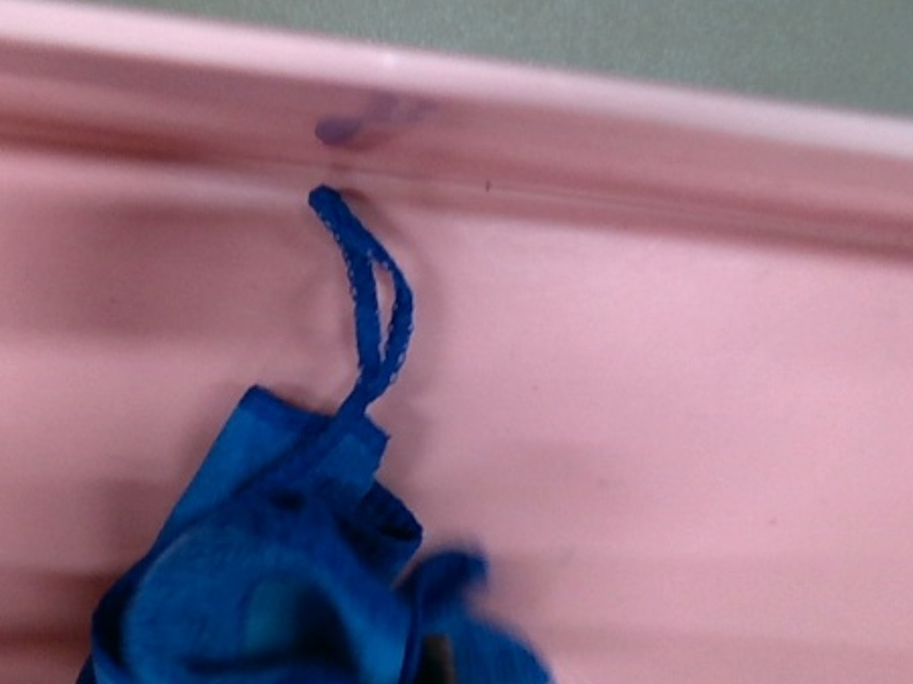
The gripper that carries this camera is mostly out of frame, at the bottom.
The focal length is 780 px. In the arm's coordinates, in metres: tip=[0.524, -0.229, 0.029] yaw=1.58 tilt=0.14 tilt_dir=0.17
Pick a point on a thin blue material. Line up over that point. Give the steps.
Thin blue material: pixel (279, 654)
Going straight down, the gripper lands at: (343, 678)
Error right in the picture ≈ -0.013 m
Error up in the picture ≈ 0.010 m
Picture right, in the arm's axes = (cos(yaw), sin(yaw)) = (cos(1.58), sin(1.58)) = (-0.009, 1.000)
Picture up, in the arm's axes = (-sin(yaw), cos(yaw)) = (-1.000, -0.009)
Move = error right · picture right + error up · picture up = -0.013 · (-0.009, 1.000) + 0.010 · (-1.000, -0.009) = (-0.010, -0.013) m
New position = tip + move = (0.524, -0.229) + (-0.010, -0.013) = (0.514, -0.242) m
Length of the move = √((-0.010)² + (-0.013)²) = 0.016 m
Lined up before moving (within 0.02 m)? 0.016 < 0.02, so yes
